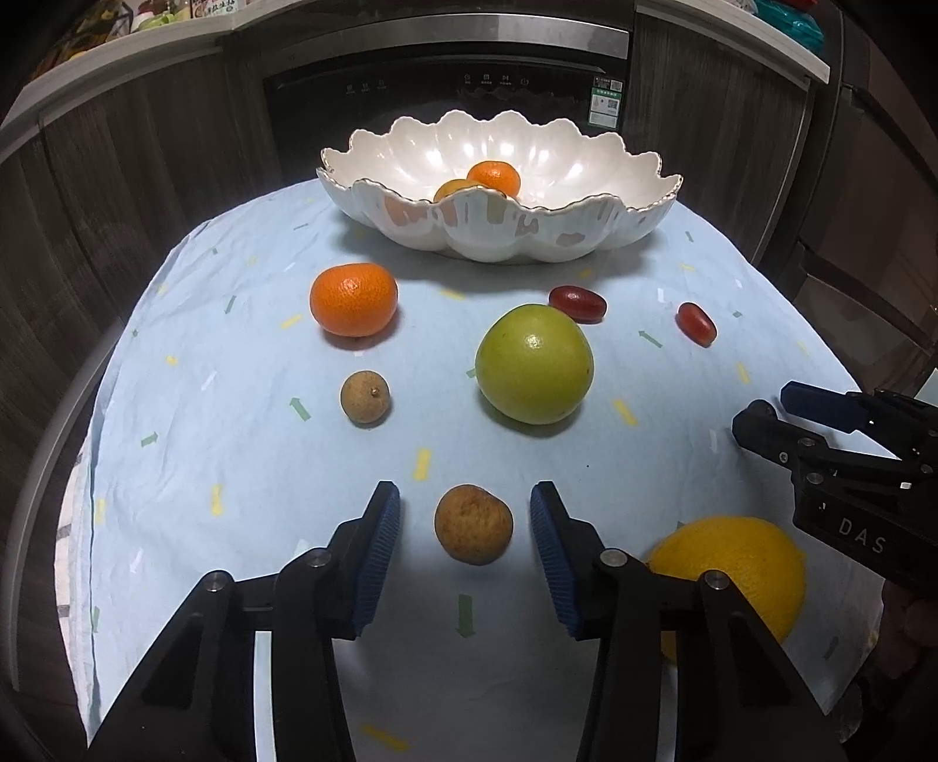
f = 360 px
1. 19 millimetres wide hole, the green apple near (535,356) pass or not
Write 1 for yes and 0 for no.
0
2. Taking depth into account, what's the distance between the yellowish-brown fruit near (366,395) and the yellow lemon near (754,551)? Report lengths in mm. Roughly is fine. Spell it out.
one hundred fifty-one millimetres
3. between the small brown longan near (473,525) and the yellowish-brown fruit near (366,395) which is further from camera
the yellowish-brown fruit
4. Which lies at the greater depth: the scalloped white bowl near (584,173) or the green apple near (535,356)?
the scalloped white bowl
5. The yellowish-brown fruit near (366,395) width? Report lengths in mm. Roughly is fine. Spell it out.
twenty-one millimetres
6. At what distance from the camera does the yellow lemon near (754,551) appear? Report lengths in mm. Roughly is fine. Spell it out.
seventy-one millimetres
